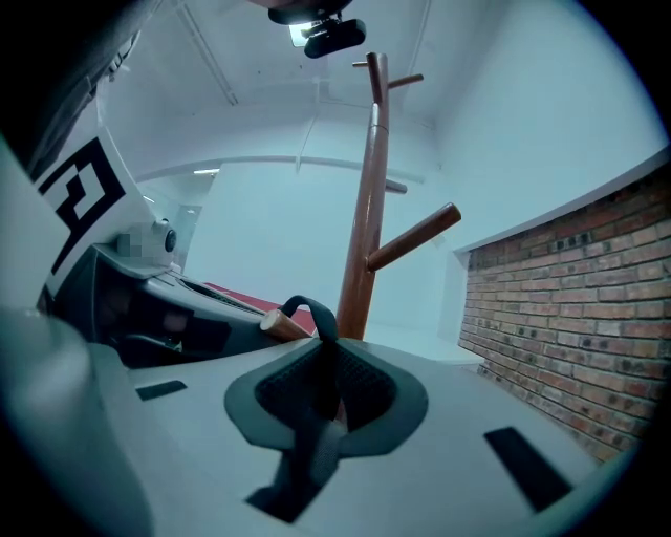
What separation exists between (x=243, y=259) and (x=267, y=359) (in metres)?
1.437

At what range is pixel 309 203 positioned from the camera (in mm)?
1329

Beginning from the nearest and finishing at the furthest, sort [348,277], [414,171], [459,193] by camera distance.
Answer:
[348,277], [459,193], [414,171]

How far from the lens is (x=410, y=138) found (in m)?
1.341

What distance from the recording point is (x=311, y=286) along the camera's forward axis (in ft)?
4.092

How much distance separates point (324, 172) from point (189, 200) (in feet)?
6.683

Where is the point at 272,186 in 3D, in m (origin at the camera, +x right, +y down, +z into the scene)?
(-0.572, -0.753, 1.368)

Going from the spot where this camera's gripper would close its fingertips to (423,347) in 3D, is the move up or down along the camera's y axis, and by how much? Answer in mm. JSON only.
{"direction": "down", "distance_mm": 379}

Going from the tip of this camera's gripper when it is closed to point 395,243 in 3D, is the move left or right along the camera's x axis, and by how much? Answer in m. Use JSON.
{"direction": "right", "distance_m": 0.063}

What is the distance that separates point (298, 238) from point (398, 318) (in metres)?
1.038

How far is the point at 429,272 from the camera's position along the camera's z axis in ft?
3.851

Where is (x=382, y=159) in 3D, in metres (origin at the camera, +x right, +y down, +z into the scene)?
(0.062, -0.132, 0.172)

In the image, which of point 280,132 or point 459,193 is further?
point 280,132

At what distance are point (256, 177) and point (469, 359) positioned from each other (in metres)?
2.119

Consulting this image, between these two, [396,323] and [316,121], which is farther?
[316,121]

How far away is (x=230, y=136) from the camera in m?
1.455

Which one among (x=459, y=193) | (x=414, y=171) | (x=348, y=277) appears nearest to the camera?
(x=348, y=277)

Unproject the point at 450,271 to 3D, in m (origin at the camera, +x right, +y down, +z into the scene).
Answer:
(0.901, 0.046, 1.048)

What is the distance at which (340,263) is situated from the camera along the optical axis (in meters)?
1.256

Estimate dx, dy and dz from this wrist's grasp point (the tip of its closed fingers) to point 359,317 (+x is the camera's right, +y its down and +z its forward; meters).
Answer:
(0.034, -0.001, 0.045)

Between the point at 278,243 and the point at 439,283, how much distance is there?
135.5 cm

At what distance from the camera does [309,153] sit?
4.461 feet

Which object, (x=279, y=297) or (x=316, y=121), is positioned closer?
(x=279, y=297)

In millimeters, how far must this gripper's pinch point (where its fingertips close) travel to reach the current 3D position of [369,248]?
97

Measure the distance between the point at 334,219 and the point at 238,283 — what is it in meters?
1.006

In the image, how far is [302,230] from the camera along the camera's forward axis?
1.304m

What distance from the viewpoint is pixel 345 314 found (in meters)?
0.152
